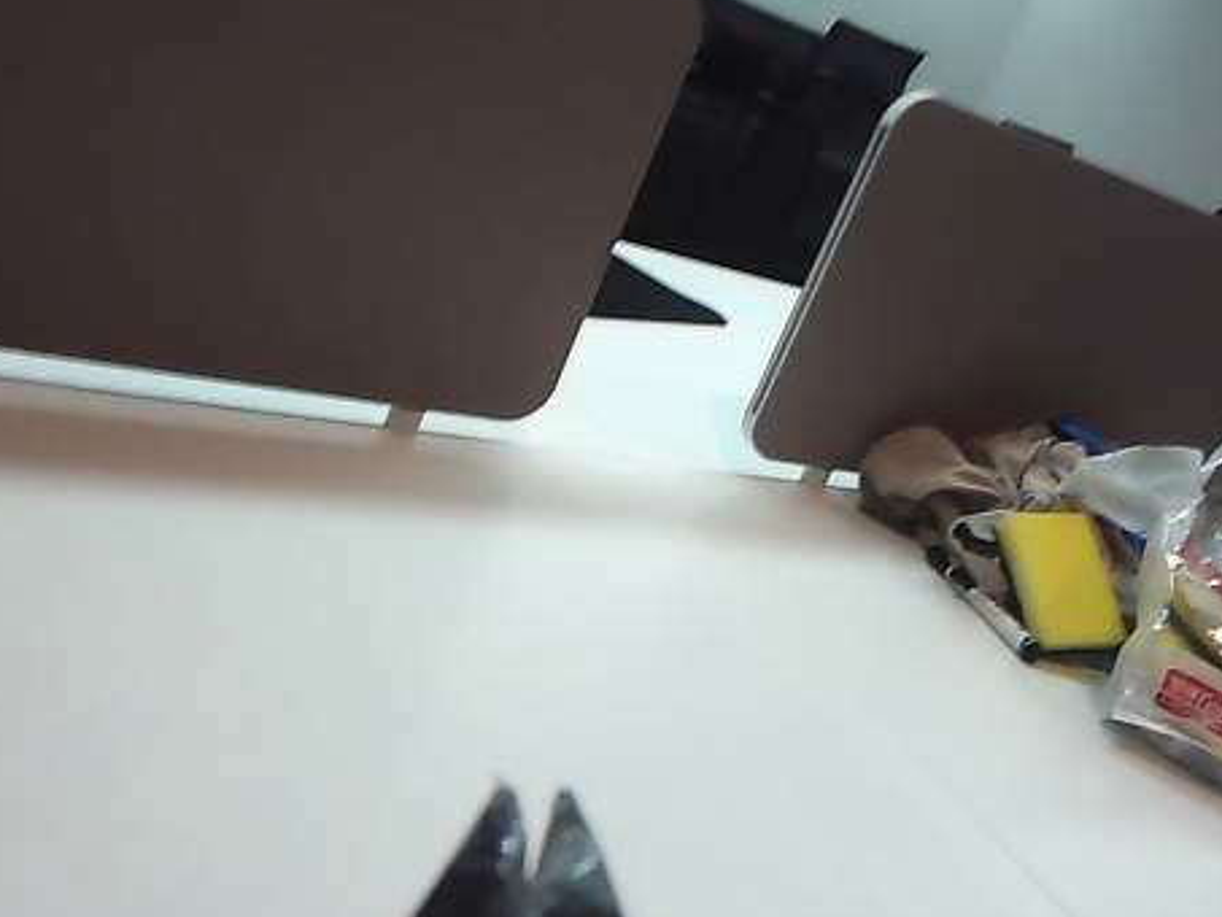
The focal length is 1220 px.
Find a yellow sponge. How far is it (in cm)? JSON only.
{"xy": [1050, 548], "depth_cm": 94.1}
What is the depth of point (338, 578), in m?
0.644
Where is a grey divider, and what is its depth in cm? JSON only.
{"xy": [157, 76], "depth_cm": 65.4}
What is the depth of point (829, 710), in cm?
71.7
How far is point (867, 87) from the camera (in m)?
3.523
